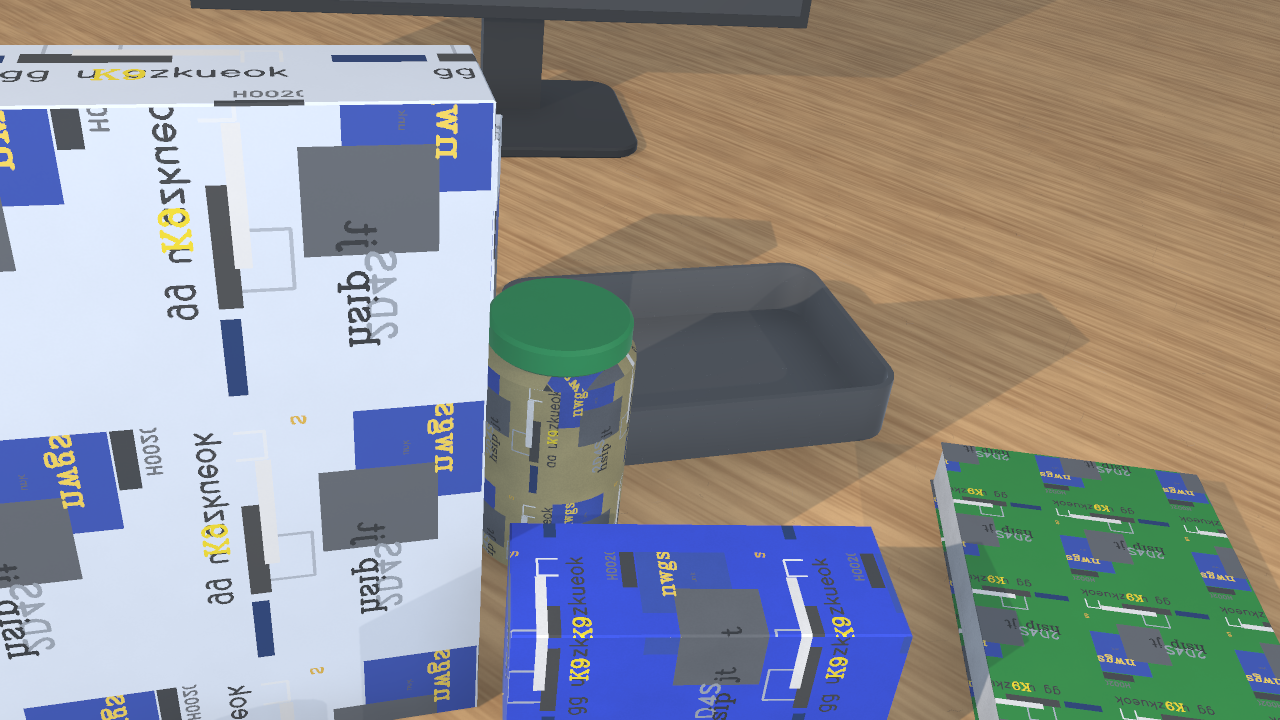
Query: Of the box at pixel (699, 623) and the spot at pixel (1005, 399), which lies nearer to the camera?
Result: The box at pixel (699, 623).
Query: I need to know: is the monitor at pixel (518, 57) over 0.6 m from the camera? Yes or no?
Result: Yes.
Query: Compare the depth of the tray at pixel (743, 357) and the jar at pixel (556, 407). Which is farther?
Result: The tray.
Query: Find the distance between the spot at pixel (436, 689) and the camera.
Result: Approx. 0.543 m.
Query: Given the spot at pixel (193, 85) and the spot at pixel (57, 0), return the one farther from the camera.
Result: The spot at pixel (57, 0).
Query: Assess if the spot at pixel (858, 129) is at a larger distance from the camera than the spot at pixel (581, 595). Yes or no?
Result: Yes.
